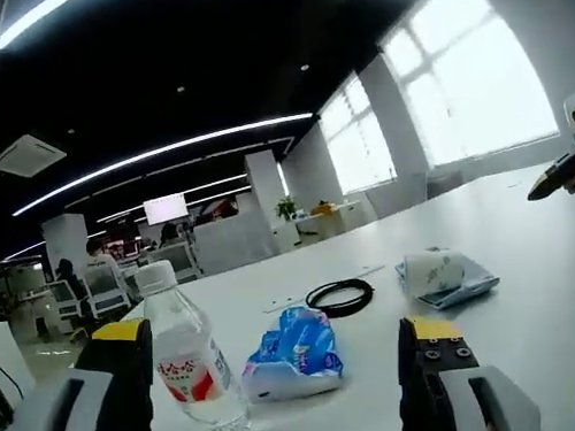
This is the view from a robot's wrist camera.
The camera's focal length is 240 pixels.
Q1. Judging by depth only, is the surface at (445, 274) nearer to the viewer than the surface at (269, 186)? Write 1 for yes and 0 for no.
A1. 1

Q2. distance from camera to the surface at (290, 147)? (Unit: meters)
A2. Depth: 6.52 metres.

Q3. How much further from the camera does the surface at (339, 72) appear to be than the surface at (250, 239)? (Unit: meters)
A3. Looks like 2.11 metres.

